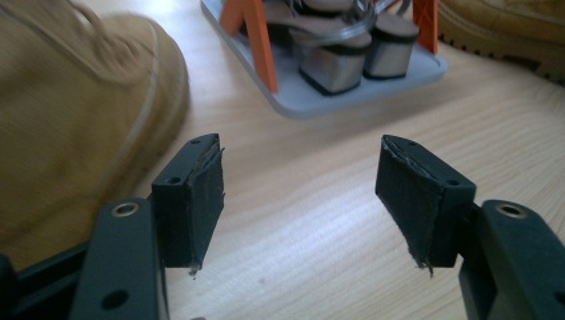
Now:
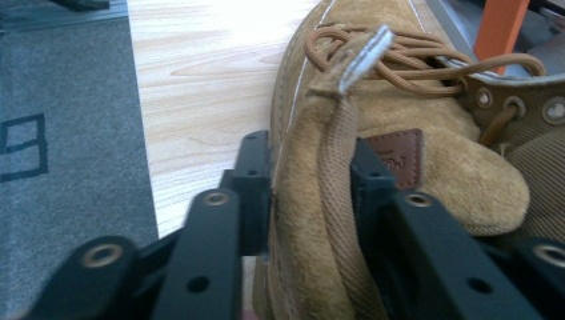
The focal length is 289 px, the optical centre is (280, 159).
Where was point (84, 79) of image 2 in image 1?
out of view
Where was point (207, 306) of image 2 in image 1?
on the gripper
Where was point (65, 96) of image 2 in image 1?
out of view
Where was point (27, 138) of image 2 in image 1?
out of view
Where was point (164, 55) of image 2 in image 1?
out of view
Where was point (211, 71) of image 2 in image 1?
out of view
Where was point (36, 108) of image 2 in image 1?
out of view
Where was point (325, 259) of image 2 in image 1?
out of view
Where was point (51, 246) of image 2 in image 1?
out of view
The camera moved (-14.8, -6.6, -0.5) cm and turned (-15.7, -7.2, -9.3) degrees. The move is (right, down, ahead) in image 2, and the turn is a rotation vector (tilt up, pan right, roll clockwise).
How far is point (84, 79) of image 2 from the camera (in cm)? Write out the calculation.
Same point in image 1: out of view, so can't triangulate
Estimated depth ≈ 91.4 cm
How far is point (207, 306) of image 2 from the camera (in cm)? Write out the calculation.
Same point in image 1: it moves with the camera, so can't triangulate
Estimated depth ≈ 4.7 cm
